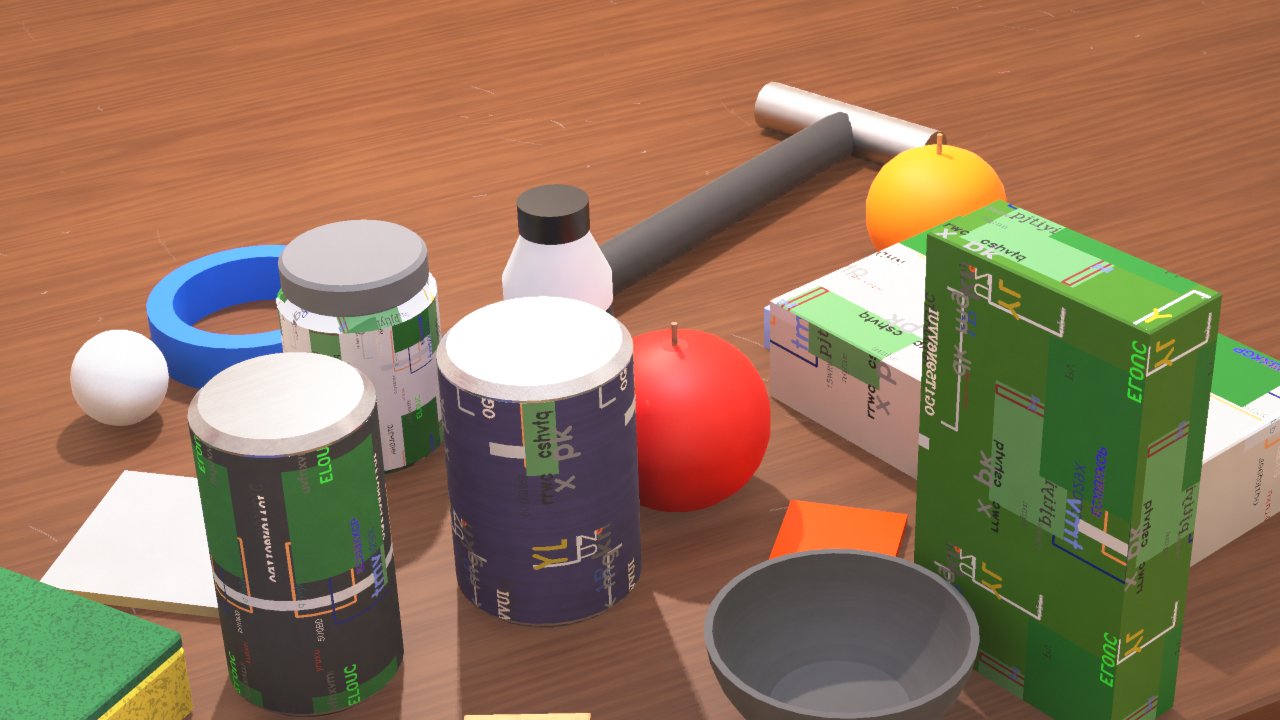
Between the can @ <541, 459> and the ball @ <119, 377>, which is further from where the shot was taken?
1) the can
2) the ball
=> 2
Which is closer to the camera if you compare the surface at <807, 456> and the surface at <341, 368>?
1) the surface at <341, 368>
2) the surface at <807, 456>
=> 1
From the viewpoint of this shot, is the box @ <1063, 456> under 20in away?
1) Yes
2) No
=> 2
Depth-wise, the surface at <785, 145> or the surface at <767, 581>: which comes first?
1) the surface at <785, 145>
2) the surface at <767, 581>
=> 2
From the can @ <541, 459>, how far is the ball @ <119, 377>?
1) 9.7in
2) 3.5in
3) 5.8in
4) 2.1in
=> 1
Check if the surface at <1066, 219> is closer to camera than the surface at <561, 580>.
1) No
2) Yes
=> 1
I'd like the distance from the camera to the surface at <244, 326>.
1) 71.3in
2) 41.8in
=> 2
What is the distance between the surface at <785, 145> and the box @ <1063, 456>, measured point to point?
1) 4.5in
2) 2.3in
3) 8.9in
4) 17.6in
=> 4
